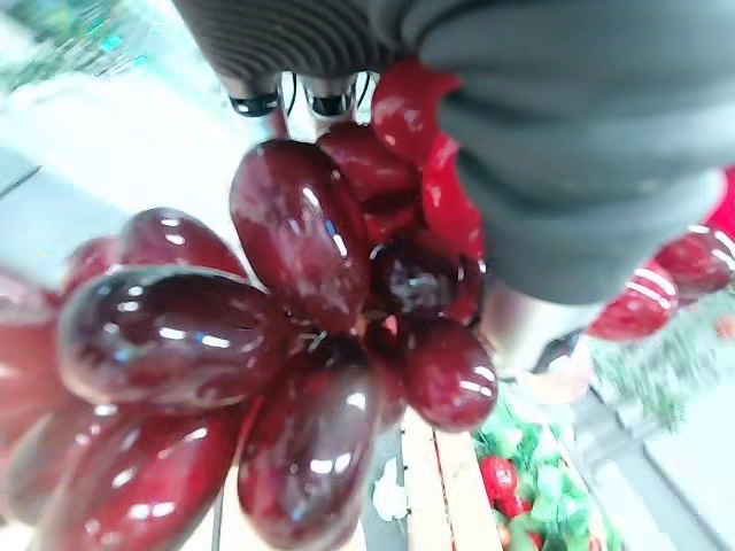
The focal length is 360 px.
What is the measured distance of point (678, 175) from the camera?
40mm

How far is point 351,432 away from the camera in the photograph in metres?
0.07

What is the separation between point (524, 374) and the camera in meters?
0.09

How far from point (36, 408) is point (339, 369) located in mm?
55

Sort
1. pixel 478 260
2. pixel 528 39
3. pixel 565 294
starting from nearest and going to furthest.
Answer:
pixel 528 39
pixel 565 294
pixel 478 260

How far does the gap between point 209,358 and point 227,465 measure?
0.94 inches

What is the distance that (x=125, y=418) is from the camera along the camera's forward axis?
0.06 metres

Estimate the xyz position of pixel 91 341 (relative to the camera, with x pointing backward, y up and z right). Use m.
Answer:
(-0.054, -0.007, -0.043)

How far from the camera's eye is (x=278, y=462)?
6.3 centimetres

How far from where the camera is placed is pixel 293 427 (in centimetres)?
6.5

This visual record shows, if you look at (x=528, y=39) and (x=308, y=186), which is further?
(x=308, y=186)

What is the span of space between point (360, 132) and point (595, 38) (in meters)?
0.07

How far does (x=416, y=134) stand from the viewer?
77 mm

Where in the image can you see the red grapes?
(265, 343)

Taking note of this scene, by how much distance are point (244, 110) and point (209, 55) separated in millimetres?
24

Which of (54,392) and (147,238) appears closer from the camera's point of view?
(54,392)

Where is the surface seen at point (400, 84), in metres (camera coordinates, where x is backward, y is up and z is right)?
(-0.075, 0.044, 0.005)

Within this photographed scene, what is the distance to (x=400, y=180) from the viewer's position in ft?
0.30
